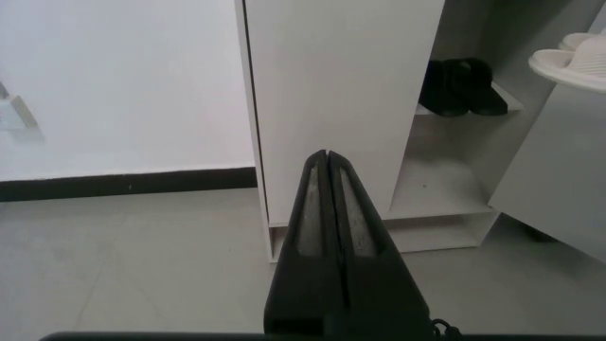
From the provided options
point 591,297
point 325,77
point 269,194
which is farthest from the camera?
point 591,297

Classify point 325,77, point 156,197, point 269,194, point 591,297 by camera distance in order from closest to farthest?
point 325,77 < point 269,194 < point 591,297 < point 156,197

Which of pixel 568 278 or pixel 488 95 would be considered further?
pixel 568 278

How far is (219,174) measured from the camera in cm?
78.8

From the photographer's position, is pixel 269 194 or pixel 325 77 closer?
pixel 325 77

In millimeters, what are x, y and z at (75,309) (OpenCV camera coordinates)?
(-435, 260, 593)

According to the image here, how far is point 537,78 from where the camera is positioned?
49.2 cm

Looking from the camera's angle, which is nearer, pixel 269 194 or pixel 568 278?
pixel 269 194

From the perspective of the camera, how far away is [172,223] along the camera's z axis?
29.15 inches

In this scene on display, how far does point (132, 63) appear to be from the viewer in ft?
1.989

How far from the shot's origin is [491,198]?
0.590 meters

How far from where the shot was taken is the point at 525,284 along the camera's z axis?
631 millimetres

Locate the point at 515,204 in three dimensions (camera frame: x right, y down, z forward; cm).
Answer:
(39.4, 5.5, 56.5)

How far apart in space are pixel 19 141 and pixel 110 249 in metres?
0.317

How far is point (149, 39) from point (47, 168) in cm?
43.4

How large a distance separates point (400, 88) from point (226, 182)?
1.727 feet

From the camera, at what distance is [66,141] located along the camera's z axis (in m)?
0.701

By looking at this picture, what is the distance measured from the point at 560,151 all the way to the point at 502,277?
0.982 ft

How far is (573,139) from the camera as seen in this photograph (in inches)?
18.19

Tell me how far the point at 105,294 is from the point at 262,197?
397 millimetres

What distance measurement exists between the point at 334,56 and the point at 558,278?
668 millimetres

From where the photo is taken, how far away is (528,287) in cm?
62.6

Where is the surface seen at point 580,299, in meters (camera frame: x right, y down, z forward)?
(0.553, 0.248, 0.609)
